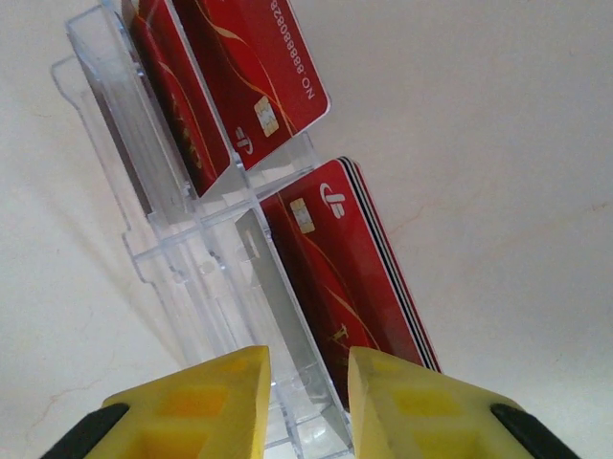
A straight line from the surface at (18, 181) to the surface at (113, 188) would be 5.4cm long.
Measured in 3D, the distance from the surface at (264, 341) to the surface at (145, 431) is 15.4cm.
Of the surface at (264, 341) and the surface at (145, 431), the shallower in depth is the surface at (145, 431).
